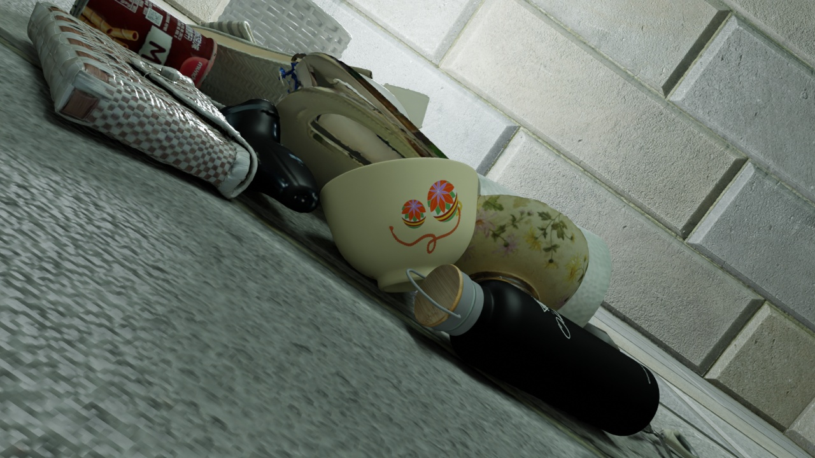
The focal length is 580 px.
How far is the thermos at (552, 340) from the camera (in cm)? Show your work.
Edges: (419, 287), (657, 409)
Actual size parallel to the image plane: about 18.9 cm
Size in the image = sqrt((657 - 419)^2 + (409 - 287)^2) = 267 px
Depth = focal length * actual size / size in the image = 580 * 18.9 / 267 = 41.1 cm
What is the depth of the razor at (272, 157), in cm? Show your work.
Edges: (239, 103), (300, 212)
Actual size parallel to the image plane: about 9.4 cm
Size in the image = sqrt((300 - 239)^2 + (212 - 103)^2) = 125 px
Depth = focal length * actual size / size in the image = 580 * 9.4 / 125 = 43.6 cm
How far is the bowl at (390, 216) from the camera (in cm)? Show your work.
Edges: (320, 200), (478, 200)
Actual size parallel to the image plane: about 11.5 cm
Size in the image = 478 - 320 = 158 px
Depth = focal length * actual size / size in the image = 580 * 11.5 / 158 = 42.2 cm
